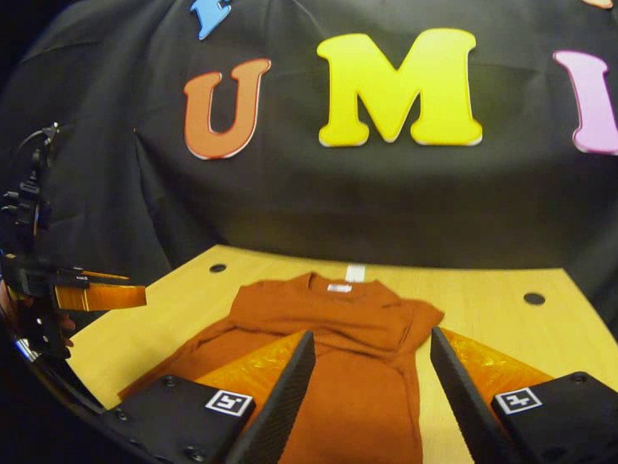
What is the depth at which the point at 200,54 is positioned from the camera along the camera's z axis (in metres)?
0.600

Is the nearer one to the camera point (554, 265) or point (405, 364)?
point (405, 364)

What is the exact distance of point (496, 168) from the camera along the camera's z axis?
443mm

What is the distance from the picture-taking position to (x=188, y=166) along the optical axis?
0.735 meters

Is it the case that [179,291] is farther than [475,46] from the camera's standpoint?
Yes

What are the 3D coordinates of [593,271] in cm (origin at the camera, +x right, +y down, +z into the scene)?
(76.2, 15.3, 42.0)

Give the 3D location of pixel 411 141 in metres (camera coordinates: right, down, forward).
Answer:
(0.207, -0.214, 0.499)

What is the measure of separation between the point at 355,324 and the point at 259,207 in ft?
1.453

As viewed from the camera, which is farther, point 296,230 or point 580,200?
point 296,230

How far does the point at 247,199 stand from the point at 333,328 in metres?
0.462

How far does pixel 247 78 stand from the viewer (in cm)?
60.7

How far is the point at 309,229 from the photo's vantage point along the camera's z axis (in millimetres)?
711

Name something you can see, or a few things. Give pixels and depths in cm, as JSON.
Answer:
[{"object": "garment", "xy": [348, 392], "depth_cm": 31.2}]

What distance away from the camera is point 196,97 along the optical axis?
2.145 feet

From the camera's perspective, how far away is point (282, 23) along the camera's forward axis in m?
0.523

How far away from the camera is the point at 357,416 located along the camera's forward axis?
26.9cm

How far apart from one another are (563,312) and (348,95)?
0.716 metres

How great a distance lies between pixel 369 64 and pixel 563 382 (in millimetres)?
643
